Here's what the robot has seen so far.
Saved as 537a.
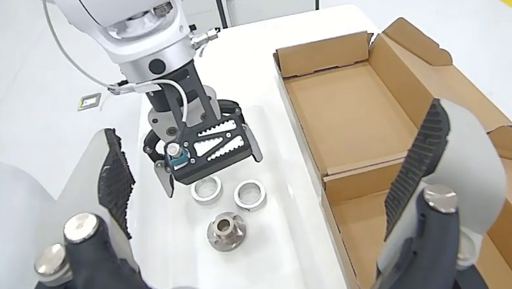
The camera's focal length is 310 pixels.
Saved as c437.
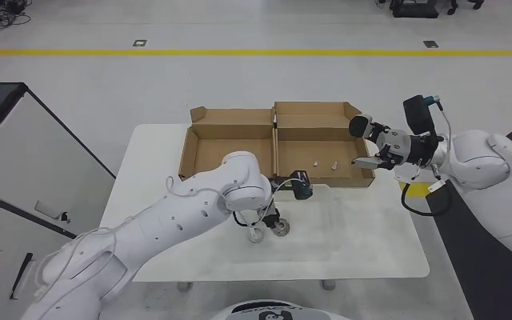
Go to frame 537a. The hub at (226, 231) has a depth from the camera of 42.9cm.
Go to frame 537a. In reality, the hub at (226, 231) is 5.4cm wide.
